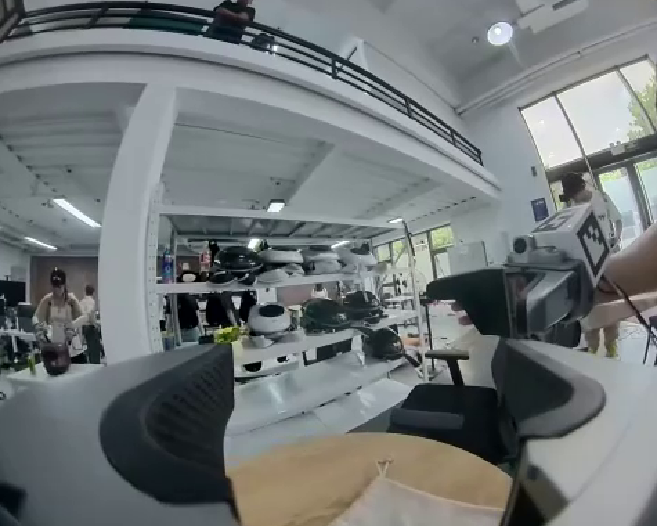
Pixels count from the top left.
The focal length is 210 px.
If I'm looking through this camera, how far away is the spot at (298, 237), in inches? 80.6 inches
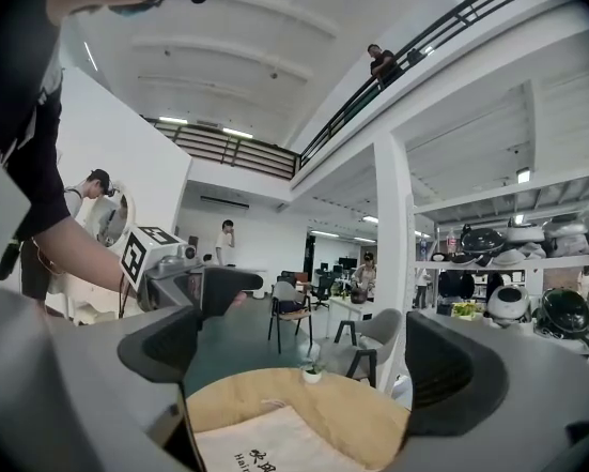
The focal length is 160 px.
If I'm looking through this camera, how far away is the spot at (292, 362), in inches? 60.4 inches
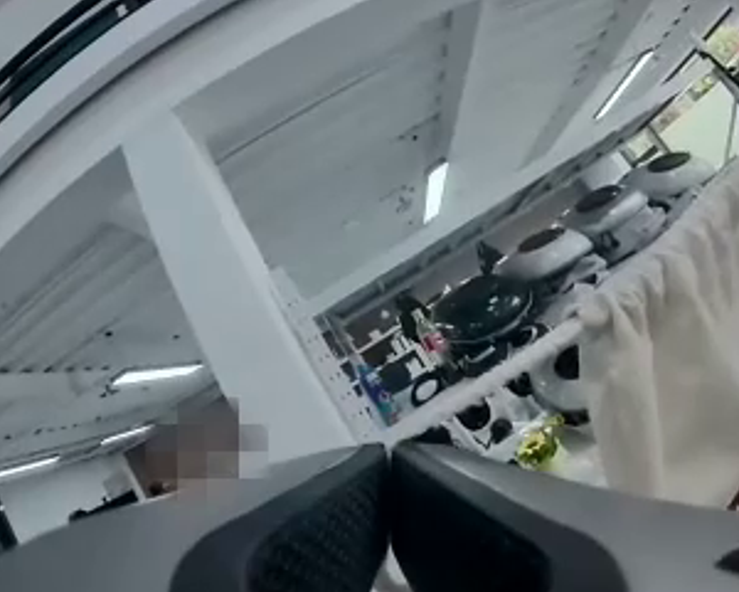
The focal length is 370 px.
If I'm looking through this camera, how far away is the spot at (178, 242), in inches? 39.4 inches
